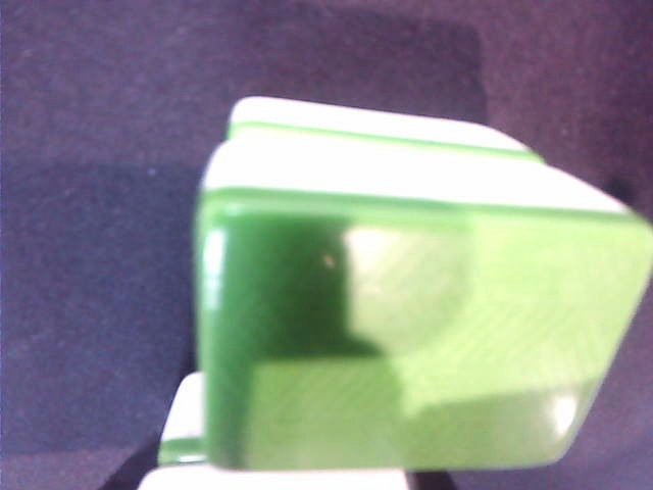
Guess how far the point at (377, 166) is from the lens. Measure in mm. About 51 mm
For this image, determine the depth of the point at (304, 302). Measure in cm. About 4.5 cm
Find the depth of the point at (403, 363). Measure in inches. About 1.9 in
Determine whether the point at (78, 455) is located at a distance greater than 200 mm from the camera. No
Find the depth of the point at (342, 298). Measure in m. About 0.045 m
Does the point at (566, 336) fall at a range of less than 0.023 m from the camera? No
